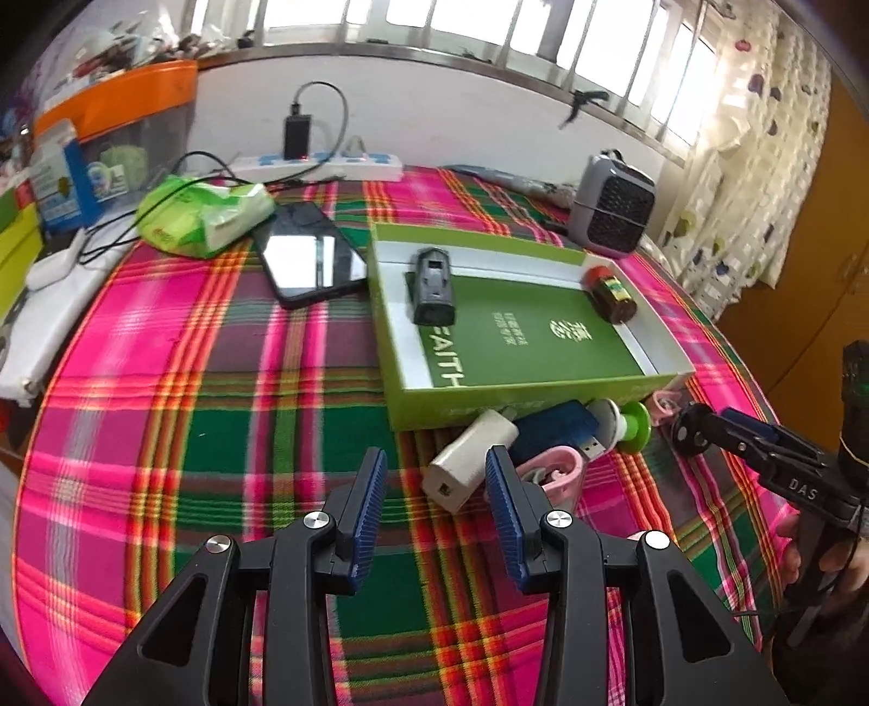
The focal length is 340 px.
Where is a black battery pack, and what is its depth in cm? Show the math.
Location: (432, 285)
Endpoints: (413, 287), (451, 287)
Span in the image = 451 − 413 = 38 px
Physical span ≈ 2.4 cm
Depth = focal length × physical span ÷ span in the image = 340 × 2.4 ÷ 38 = 21.5 cm
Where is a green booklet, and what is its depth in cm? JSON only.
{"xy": [522, 332], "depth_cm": 23.3}
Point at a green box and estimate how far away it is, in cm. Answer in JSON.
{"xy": [543, 399], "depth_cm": 16.7}
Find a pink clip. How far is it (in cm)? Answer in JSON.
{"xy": [554, 467], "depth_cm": 14.7}
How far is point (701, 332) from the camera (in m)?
0.338
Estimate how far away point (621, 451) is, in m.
0.186
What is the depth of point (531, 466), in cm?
14.7
